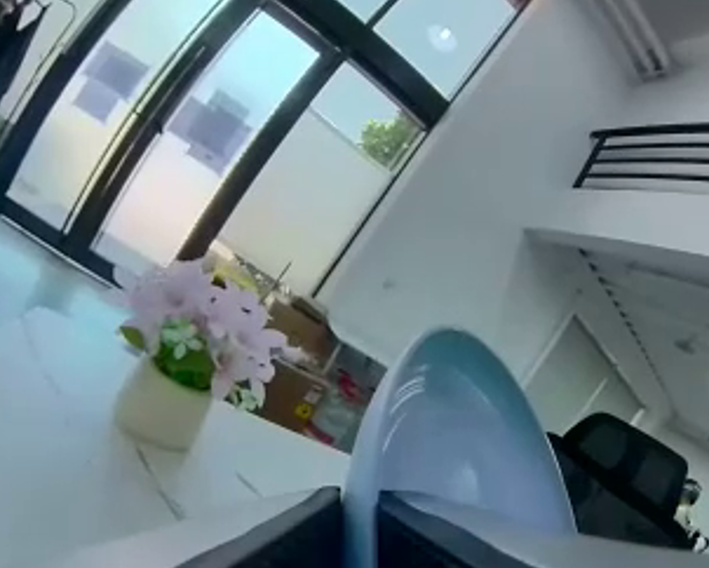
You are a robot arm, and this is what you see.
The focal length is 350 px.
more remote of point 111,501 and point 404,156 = point 404,156
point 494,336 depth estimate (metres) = 3.05
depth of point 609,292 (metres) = 3.35
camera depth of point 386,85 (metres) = 2.63
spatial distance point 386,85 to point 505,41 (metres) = 1.16
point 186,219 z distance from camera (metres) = 2.37
